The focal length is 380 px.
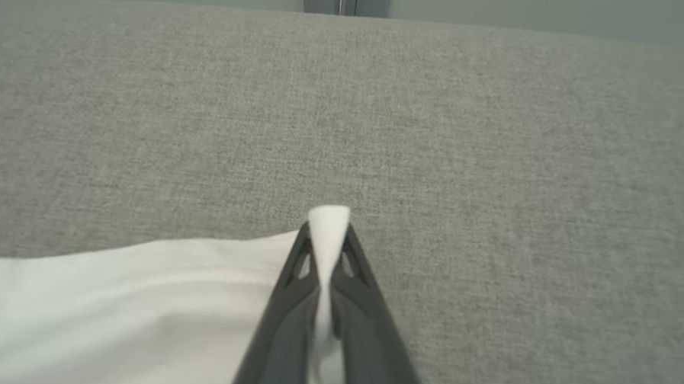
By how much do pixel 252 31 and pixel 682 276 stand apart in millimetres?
205

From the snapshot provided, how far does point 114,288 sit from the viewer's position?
11.1 centimetres

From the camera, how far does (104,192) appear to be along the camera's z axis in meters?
0.131

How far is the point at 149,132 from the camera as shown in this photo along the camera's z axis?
0.146m

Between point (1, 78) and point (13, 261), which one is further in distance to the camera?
point (1, 78)

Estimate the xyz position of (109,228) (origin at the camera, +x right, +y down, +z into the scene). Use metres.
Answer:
(-0.081, 0.013, 0.124)

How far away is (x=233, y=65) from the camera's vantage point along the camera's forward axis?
17.1 cm

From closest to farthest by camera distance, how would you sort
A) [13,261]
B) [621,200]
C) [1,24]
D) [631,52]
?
[13,261] → [621,200] → [1,24] → [631,52]

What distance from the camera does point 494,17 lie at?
0.477 meters

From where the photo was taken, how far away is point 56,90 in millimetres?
153

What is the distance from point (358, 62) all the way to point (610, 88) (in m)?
0.120

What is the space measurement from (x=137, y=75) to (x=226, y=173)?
0.229 ft

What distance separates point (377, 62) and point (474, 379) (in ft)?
0.453

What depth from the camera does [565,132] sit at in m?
0.168

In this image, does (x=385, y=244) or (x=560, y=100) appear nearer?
(x=385, y=244)

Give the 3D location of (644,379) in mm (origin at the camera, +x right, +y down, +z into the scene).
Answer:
(94, 58, 120)

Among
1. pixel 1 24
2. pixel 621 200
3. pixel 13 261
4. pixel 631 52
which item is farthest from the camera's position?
pixel 631 52

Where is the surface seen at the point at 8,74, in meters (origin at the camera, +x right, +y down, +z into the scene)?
(-0.150, -0.054, 0.156)

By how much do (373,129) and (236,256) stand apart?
3.02 inches

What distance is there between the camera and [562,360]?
0.393ft

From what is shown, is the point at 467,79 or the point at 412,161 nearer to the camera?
the point at 412,161

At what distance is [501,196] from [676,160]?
0.084 metres

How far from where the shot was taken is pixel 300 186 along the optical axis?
0.459 ft
